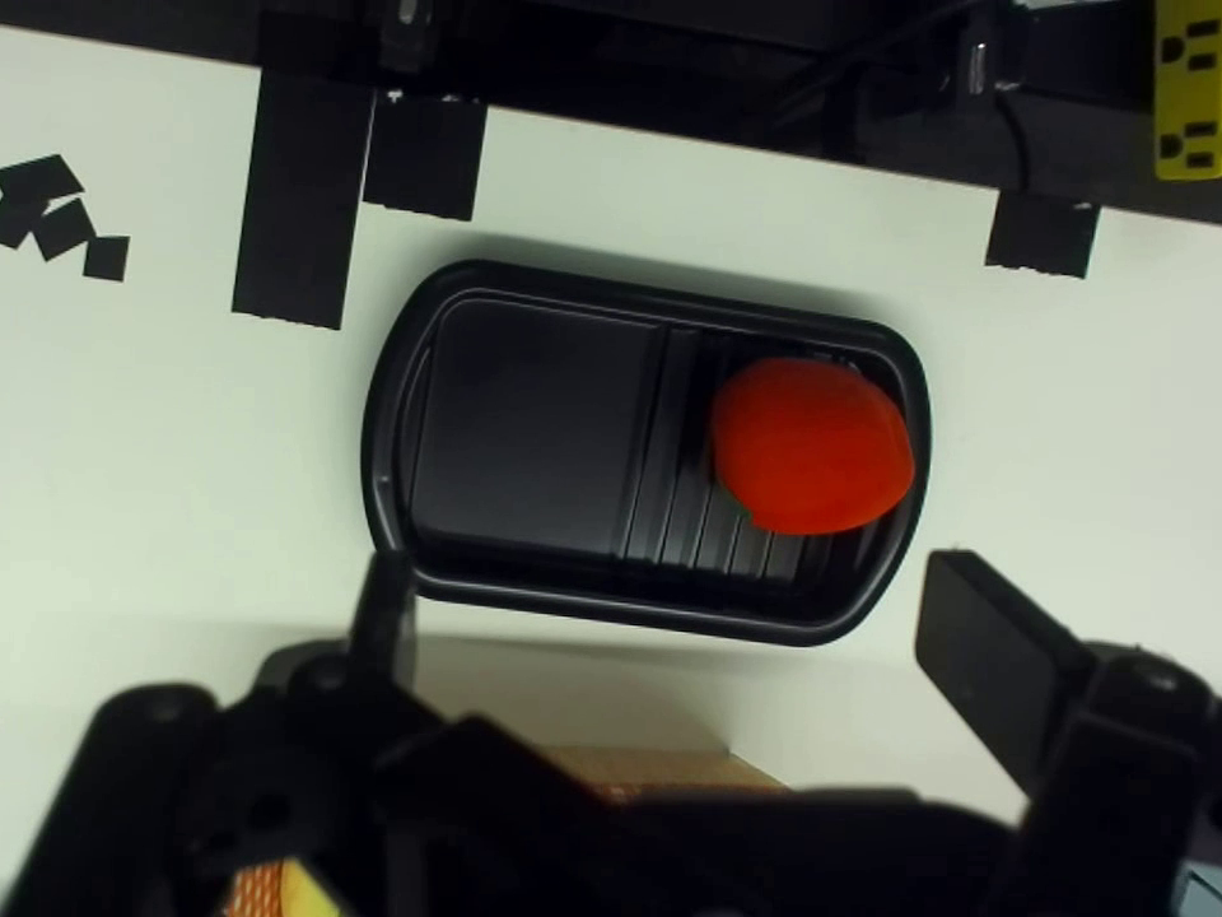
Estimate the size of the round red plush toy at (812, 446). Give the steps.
Real size ≈ 7.9 cm
Endpoints: (713, 446), (910, 446)
Size in pixels = 910 - 713 = 197 px
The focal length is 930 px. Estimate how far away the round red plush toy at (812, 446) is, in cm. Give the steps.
Distance = focal length · real size / size in pixels = 930 · 7.9 / 197 = 37.3 cm
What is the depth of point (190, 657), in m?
0.470
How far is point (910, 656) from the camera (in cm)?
48.5
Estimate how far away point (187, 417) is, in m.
0.443
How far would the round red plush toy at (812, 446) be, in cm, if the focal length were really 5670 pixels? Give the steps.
Distance = focal length · real size / size in pixels = 5670 · 7.9 / 197 = 227.4 cm
